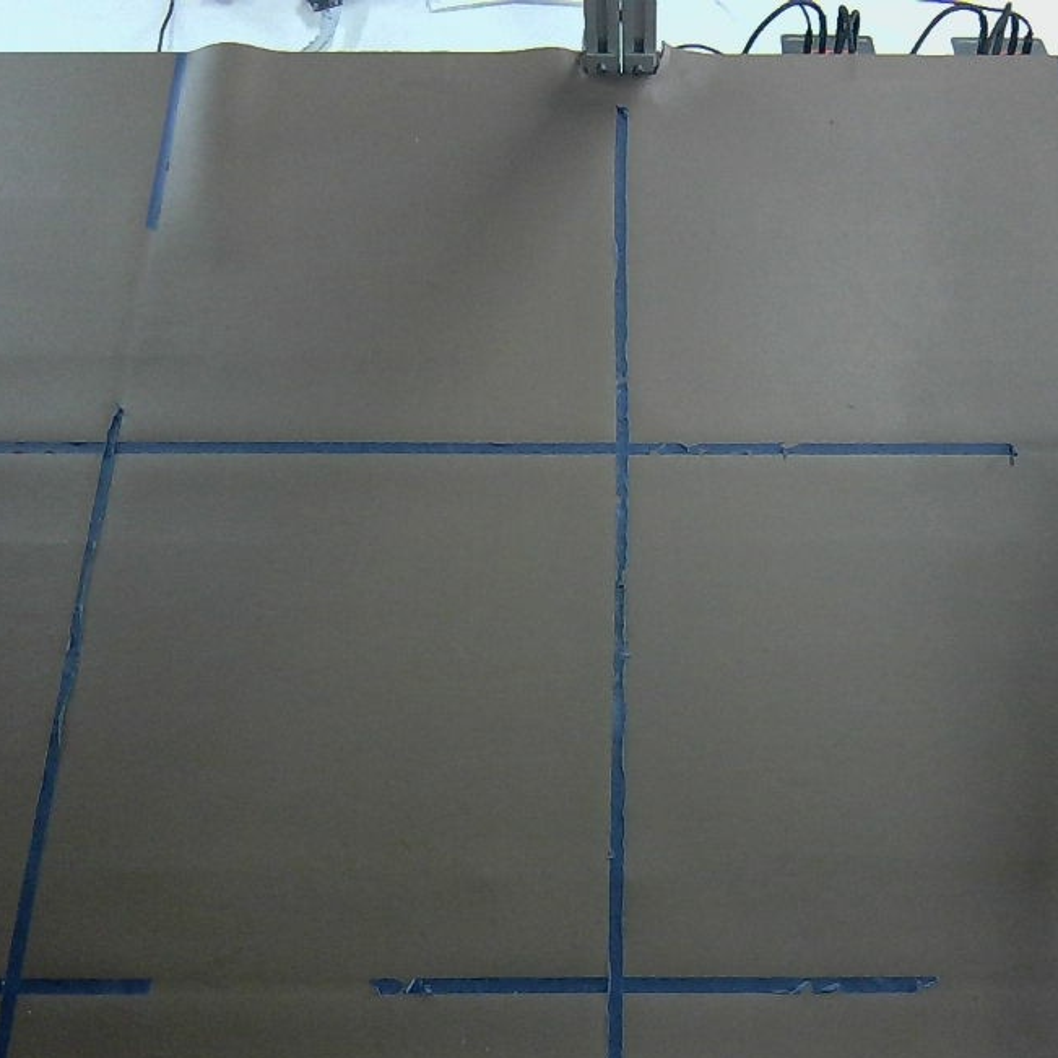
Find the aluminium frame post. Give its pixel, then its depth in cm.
(620, 36), 99.3 cm
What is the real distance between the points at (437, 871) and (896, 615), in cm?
38.0
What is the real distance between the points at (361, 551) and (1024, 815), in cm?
52.2
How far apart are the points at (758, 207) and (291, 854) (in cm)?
64.7
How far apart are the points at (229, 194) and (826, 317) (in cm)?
51.9
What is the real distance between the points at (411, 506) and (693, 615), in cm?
23.4
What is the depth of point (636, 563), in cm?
86.2
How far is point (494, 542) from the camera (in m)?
0.871
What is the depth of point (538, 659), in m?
0.838
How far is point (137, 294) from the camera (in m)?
0.941
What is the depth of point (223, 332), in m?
0.933
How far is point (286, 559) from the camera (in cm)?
86.2
